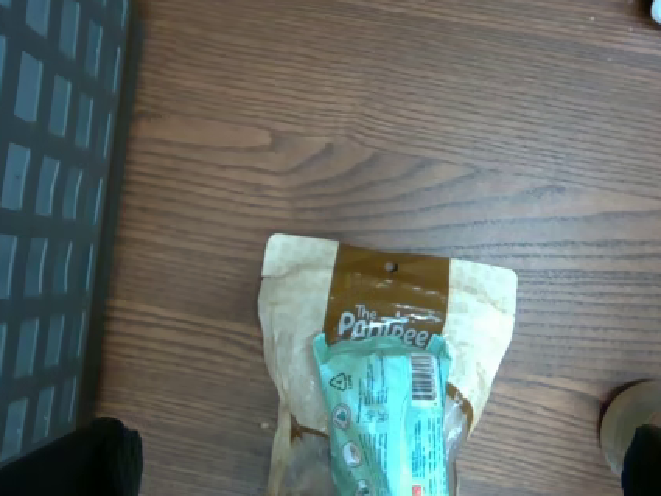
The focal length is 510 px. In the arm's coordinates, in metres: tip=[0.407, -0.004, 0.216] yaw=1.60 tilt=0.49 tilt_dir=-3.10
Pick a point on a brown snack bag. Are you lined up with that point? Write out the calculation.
Brown snack bag: at (349, 293)
Spot straight below the gripper: (376, 344)
Gap right in the picture ≈ -0.015 m
Gap up in the picture ≈ 0.027 m
Picture right, in the arm's axes = (cos(yaw), sin(yaw)) = (cos(1.60), sin(1.60)) = (-0.029, 1.000)
Picture up, in the arm's axes = (-sin(yaw), cos(yaw)) = (-1.000, -0.029)
Move = gap right * picture right + gap up * picture up = -0.015 * (-0.029, 1.000) + 0.027 * (-1.000, -0.029) = (-0.027, -0.016) m
Goal = tip + move = (0.407, -0.004) + (-0.027, -0.016) = (0.380, -0.020) m
Length of the move = sqrt((-0.027)^2 + (-0.016)^2) = 0.031 m
Lined up (within 0.02 m)? 0.031 >= 0.02, so no
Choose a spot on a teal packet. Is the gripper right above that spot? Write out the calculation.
Teal packet: at (383, 377)
Spot straight below the gripper: (376, 344)
Gap right in the picture ≈ 0.005 m
Gap up in the picture ≈ -0.016 m
Picture right, in the arm's axes = (cos(yaw), sin(yaw)) = (cos(1.60), sin(1.60)) = (-0.029, 1.000)
Picture up, in the arm's axes = (-sin(yaw), cos(yaw)) = (-1.000, -0.029)
Move = gap right * picture right + gap up * picture up = 0.005 * (-0.029, 1.000) + (-0.016) * (-1.000, -0.029) = (0.016, 0.005) m
Goal = tip + move = (0.407, -0.004) + (0.016, 0.005) = (0.423, 0.001) m
Length of the move = sqrt(0.016^2 + 0.005^2) = 0.017 m
Lined up (within 0.02 m)? 0.017 < 0.02, so yes
